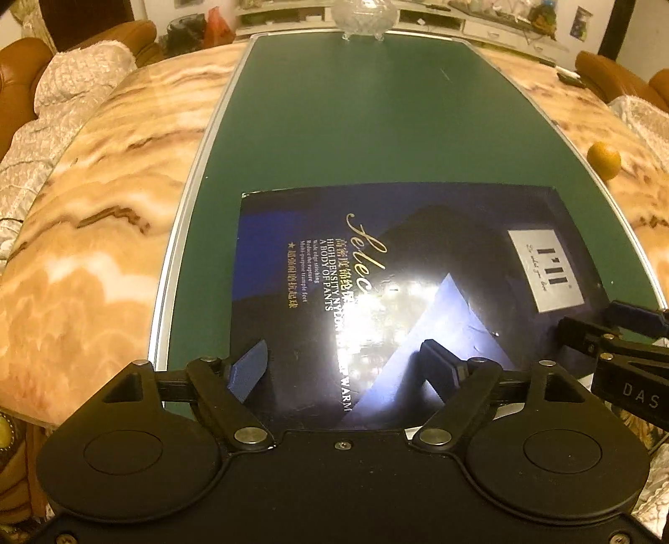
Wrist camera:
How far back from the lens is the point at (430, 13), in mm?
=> 1450 mm.
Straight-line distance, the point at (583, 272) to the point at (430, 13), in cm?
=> 211.3 cm.
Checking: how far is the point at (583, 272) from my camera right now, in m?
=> 0.191 m.
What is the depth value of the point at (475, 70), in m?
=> 0.523 m.
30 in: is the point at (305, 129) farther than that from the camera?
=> Nope.
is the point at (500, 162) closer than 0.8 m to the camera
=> Yep.
